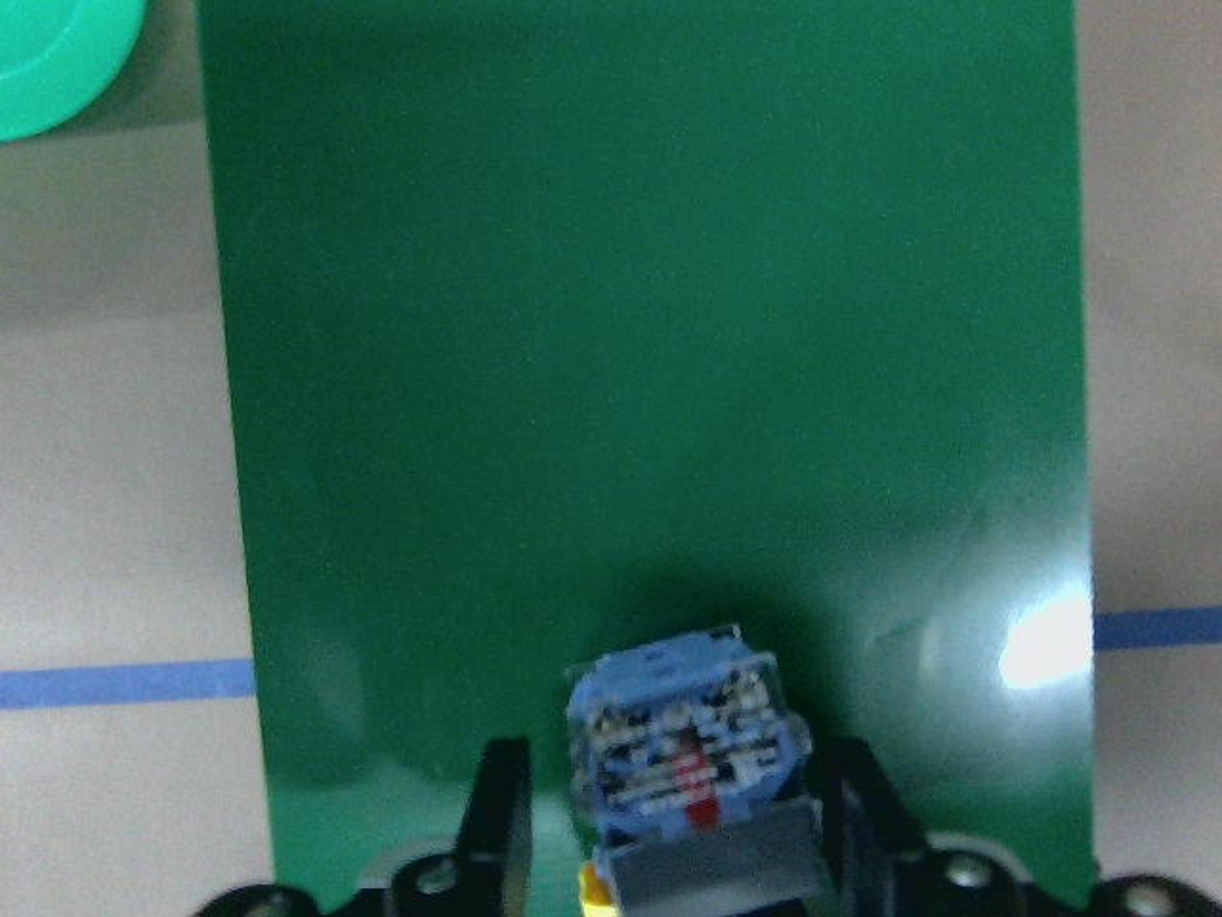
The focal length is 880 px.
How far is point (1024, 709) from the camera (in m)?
0.157
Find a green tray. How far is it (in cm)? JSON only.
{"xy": [652, 319], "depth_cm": 15.1}
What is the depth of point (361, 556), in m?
0.152
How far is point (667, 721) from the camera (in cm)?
14.2
